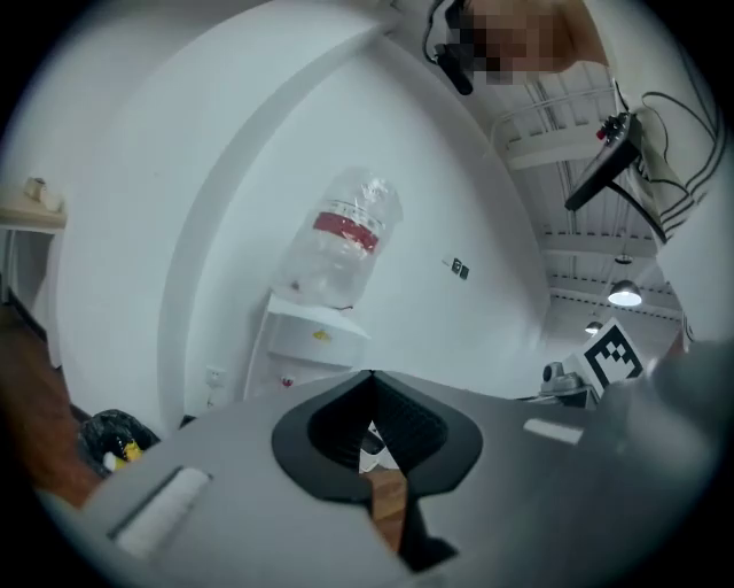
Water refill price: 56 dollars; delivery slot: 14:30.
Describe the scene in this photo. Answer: A wide fisheye view shows a bright room with white walls, where a large clear bottle with a red band sits upside down on a white water dispenser. A gripper with dark jaws fills the lower part of the view, and a bin with a black liner stands on the left. On the right are cables, a black-and-white marker and lamps hanging from the ceiling, and part of a person is visible at the top.
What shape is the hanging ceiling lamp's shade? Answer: The lamp's shade is shaped like a dome.
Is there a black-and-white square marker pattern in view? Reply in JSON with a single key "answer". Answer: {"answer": "yes"}
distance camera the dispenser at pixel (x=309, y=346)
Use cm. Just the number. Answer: 40.8
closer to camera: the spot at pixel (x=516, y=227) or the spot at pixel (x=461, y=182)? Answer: spot at pixel (x=461, y=182)
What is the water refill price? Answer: 56 dollars
